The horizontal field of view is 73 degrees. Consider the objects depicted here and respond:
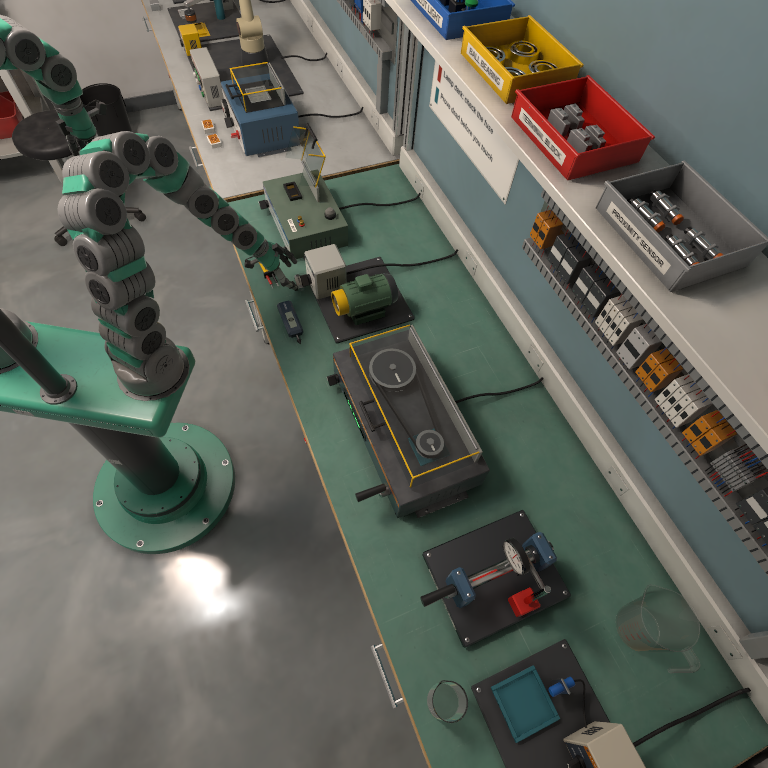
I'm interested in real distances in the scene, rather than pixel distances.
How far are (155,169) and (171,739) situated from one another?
172.6 cm

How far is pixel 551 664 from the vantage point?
113.0 cm

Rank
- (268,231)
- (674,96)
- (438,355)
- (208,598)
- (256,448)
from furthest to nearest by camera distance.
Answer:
(256,448) > (208,598) > (268,231) > (438,355) > (674,96)

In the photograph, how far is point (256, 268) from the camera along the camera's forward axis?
169.4 cm

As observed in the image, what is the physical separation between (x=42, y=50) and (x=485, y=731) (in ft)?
5.443

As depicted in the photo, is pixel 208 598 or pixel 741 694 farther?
pixel 208 598

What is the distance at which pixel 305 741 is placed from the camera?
1.705 meters

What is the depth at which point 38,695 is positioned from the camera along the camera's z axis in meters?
1.735

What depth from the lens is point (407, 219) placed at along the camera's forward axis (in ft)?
6.063

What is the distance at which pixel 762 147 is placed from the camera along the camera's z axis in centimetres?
78.2

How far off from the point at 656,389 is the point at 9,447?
2.411 metres

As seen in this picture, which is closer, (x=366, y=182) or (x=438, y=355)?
(x=438, y=355)

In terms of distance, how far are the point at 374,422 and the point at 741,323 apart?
807 millimetres

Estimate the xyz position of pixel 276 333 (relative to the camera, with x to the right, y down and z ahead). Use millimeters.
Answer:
(-323, -152, 1564)

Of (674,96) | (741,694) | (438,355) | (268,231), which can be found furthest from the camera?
(268,231)

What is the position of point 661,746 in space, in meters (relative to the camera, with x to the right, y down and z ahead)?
(0.572, 0.747, 1.073)

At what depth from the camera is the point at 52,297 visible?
2.592 meters

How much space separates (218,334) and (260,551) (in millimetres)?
1077

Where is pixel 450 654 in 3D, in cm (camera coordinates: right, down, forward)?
(14.6, 59.3, 114.2)

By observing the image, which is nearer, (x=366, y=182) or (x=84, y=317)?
(x=366, y=182)

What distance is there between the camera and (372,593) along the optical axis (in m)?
1.199

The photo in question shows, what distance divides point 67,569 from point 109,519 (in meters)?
0.221

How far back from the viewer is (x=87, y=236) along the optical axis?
104.4 cm
